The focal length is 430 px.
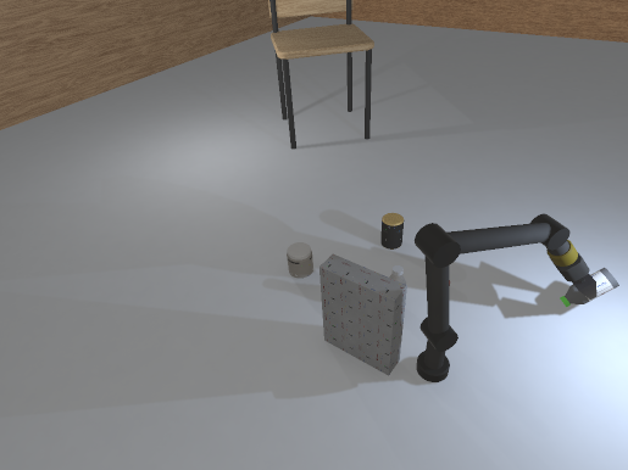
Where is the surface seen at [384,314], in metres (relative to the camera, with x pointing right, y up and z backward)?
(0.163, -0.183, -0.994)

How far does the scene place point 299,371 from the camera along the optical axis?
114.2 centimetres

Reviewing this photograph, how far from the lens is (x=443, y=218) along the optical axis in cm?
164.6

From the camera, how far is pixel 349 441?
3.233ft

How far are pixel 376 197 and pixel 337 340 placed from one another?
77.5 cm

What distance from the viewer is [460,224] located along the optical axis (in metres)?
1.609

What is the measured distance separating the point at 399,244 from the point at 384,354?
20.56 inches

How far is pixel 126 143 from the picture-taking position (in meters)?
2.370

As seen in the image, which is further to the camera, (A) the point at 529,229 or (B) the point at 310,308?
(B) the point at 310,308

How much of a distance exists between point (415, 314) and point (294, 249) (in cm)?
42.7

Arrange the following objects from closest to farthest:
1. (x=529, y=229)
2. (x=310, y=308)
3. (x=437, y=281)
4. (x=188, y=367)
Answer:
(x=437, y=281), (x=529, y=229), (x=188, y=367), (x=310, y=308)

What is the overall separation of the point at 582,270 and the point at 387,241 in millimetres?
594

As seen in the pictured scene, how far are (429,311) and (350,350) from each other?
0.948 ft

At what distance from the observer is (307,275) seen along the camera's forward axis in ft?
4.674

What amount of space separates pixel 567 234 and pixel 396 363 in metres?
0.520

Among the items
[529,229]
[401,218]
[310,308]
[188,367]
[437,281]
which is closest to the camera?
[437,281]

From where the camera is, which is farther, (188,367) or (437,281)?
(188,367)

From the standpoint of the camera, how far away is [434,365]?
3.528ft

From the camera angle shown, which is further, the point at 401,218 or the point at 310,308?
the point at 401,218

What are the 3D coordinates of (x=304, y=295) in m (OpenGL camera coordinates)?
(-0.030, -0.191, -1.366)

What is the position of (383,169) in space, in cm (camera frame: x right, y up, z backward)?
(31.4, 29.3, -196.7)

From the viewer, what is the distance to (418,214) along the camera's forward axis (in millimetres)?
1674

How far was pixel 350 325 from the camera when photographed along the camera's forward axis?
3.614 ft
